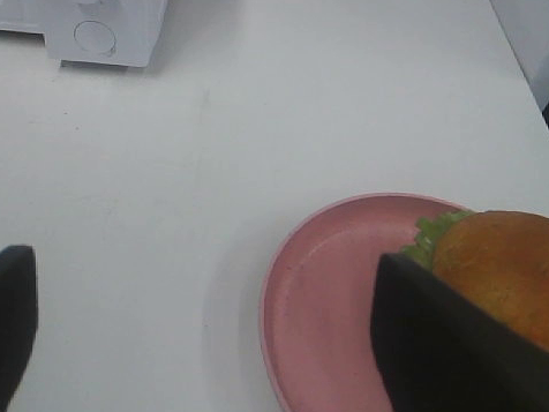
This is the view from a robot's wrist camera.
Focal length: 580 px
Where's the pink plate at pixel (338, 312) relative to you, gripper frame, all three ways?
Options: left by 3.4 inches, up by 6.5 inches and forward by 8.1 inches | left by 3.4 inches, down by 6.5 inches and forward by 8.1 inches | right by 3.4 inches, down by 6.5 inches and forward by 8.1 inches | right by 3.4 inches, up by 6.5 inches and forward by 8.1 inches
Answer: right by 3.4 inches, down by 6.5 inches and forward by 8.1 inches
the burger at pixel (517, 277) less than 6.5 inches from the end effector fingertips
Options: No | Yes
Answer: No
